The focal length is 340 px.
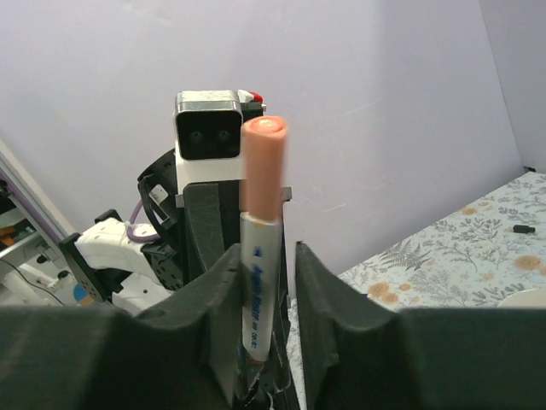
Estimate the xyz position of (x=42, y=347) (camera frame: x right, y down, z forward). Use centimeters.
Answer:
(-2.3, 1.4, 3.3)

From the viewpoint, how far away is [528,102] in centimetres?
73.5

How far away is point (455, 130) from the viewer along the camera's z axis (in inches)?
31.16

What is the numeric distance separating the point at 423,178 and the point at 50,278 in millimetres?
1260

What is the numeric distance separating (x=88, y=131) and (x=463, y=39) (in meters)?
0.83

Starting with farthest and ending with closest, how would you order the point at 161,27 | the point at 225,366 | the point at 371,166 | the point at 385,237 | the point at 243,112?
the point at 385,237, the point at 371,166, the point at 161,27, the point at 243,112, the point at 225,366

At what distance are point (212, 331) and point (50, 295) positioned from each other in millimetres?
1407

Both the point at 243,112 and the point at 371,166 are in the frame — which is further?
the point at 371,166

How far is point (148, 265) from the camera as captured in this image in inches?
15.30

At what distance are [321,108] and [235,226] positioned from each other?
0.59 metres

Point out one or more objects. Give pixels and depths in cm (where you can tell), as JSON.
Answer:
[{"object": "small black tube", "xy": [522, 229], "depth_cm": 64.4}, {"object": "cap", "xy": [263, 166]}, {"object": "barrel", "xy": [256, 282]}]

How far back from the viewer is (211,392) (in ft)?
0.24

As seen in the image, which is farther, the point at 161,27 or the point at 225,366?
the point at 161,27

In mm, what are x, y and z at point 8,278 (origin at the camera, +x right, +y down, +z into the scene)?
(-907, 240, 1136)

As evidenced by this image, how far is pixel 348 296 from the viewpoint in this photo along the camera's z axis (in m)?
0.09

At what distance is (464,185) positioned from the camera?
836 millimetres

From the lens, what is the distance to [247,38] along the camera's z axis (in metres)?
0.68

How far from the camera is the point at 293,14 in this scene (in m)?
0.68
